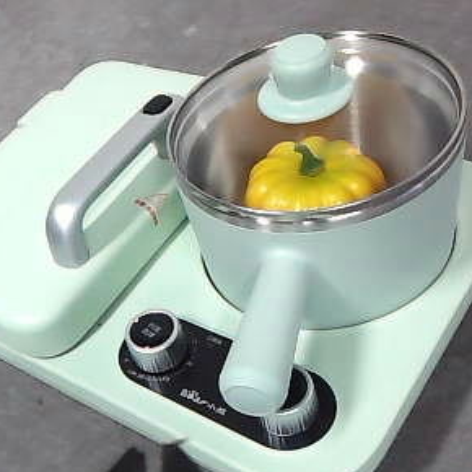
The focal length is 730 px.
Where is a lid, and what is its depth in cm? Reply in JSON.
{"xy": [319, 111], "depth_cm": 37.5}
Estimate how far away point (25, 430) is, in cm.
49.0
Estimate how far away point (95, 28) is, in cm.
83.3
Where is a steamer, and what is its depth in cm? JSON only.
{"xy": [332, 241], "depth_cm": 36.0}
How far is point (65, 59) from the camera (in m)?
0.805
